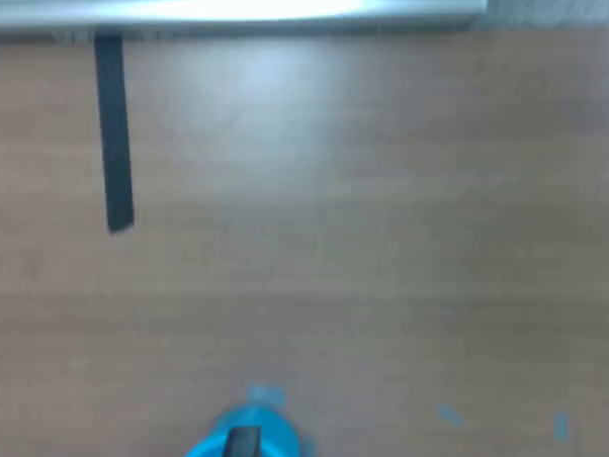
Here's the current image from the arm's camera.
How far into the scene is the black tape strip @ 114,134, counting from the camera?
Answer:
52.6 centimeters
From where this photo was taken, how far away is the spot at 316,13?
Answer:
48.2 centimeters
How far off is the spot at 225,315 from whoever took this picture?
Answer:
54.1 centimeters
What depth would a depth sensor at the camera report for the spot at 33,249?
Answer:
54.8 centimeters
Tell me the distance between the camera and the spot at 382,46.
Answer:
49.3 centimeters
